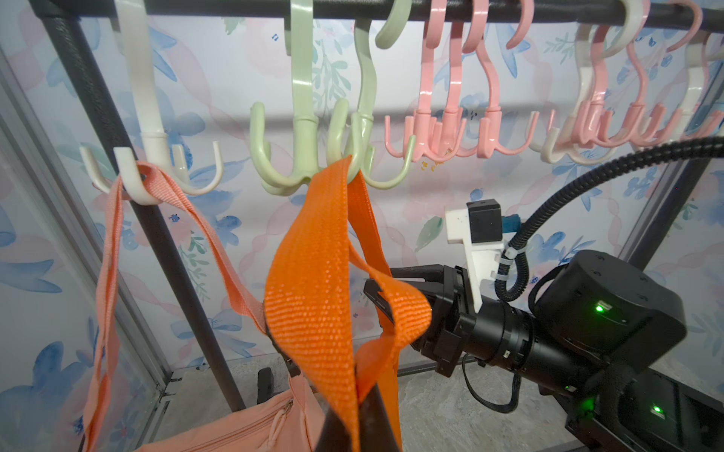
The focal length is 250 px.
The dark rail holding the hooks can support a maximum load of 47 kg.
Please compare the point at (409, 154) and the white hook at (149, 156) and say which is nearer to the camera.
The white hook at (149, 156)
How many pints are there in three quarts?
Six pints
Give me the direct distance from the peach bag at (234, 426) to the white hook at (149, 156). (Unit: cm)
31 centimeters
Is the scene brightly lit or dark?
Fairly brightly lit
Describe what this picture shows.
A black robot arm reaches toward an orange strap in front of a dark rail hung with white, green and pink hooks, with a peach bag below and a floral-patterned backdrop behind.
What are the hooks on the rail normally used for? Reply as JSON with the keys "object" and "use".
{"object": "hook", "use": "hanging up things such as bags or clothes"}
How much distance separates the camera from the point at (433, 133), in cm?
23 centimeters
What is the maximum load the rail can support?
The rail can support a maximum load of 47 kg.
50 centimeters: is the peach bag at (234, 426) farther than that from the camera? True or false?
False
